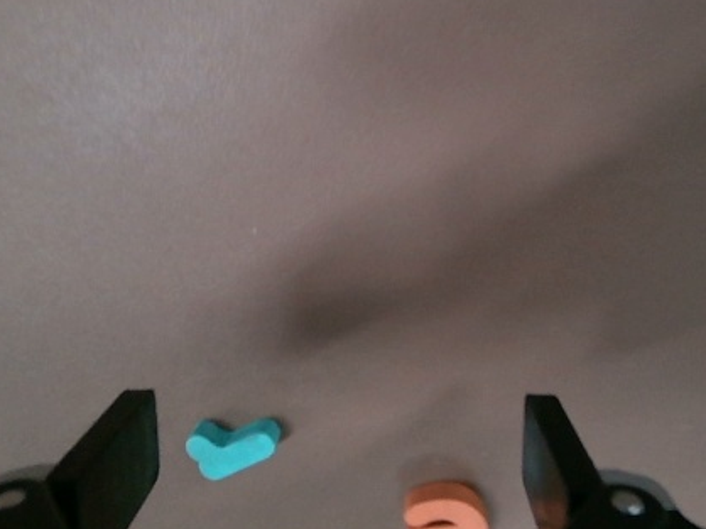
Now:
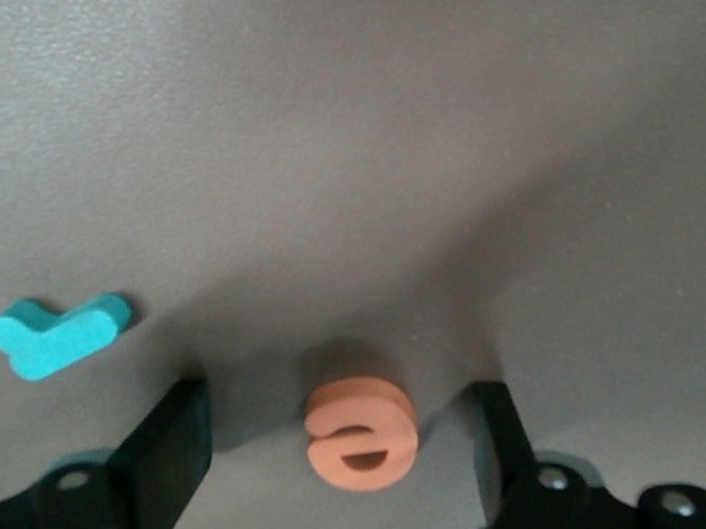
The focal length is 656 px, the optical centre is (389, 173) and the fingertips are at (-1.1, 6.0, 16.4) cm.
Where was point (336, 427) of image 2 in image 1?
[427, 520]
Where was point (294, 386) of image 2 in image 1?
[397, 490]
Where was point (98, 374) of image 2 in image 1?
[262, 479]
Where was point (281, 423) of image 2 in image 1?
[387, 517]
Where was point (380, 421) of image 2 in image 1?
[460, 518]
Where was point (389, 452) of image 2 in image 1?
out of view
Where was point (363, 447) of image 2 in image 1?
out of view
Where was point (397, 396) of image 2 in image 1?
[473, 499]
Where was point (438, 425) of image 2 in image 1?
[503, 518]
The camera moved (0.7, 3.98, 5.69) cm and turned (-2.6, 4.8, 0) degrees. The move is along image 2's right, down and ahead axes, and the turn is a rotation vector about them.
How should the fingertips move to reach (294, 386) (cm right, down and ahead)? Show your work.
Same point in image 1: (397, 490)
Lens distortion: small
With the camera's turn undone = (397, 490) rotated by (2.6, -4.8, 0) degrees = (342, 455)
Shift in y = 455 - 386 = 69 px
Pixels from centre = 455 - 173 = 282 px
Depth = (focal length * move down - pixels from centre * move ahead) / shift = (656 * 3.98 - 282 * 5.69) / 69 = (2610.88 - 1604.58) / 69 = 1006.3 / 69 = 14.6 cm
Right of the camera = (x - centre x) * depth / focal length = (294 - 389) * 14.6 / 656 = -2.1 cm
Down from the camera = (y - centre y) * depth / focal length = (386 - 173) * 14.6 / 656 = 4.7 cm
From the fingertips = (right, down, depth) - fingertips = (-2.1, 4.7, 14.6) - (-1.1, 6.0, 16.4) = (-1.0, -1.3, -1.8) cm
Between the fingers? maybe
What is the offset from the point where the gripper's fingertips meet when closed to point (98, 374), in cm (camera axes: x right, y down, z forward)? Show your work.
Same point in image 1: (262, 479)
Lens distortion: small
With the camera's turn undone = (262, 479) rotated by (2.6, -4.8, 0) degrees = (207, 449)
Shift in x = 207 - 98 = 109 px
Pixels from centre = 207 - 389 = -182 px
Depth = (focal length * move right - pixels from centre * move ahead) / shift = (656 * 0.7 - (-182) * 5.69) / 109 = (459.2 - (-1035.58)) / 109 = 1494.78 / 109 = 13.7 cm
Right of the camera = (x - centre x) * depth / focal length = (98 - 389) * 13.7 / 656 = -6.1 cm
Down from the camera = (y - centre y) * depth / focal length = (374 - 173) * 13.7 / 656 = 4.2 cm
From the fingertips = (right, down, depth) - fingertips = (-6.1, 4.2, 13.7) - (-1.1, 6.0, 16.4) = (-5.0, -1.8, -2.7) cm
Between the fingers? no
